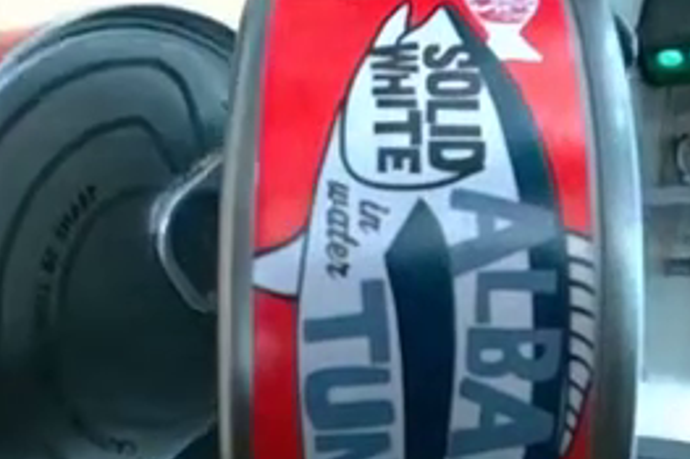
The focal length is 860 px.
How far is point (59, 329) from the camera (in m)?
0.11
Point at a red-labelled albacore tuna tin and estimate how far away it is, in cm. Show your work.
Position in the image: (434, 198)
Edge pixels: (221, 317), (638, 317)
Apparent span = 638 - 221 = 417 px
True span ≈ 3.5 cm
Depth = focal length × true span / apparent span = 860 × 3.5 / 417 = 7.2 cm
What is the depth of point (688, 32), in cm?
299.0
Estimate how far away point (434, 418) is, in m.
0.07
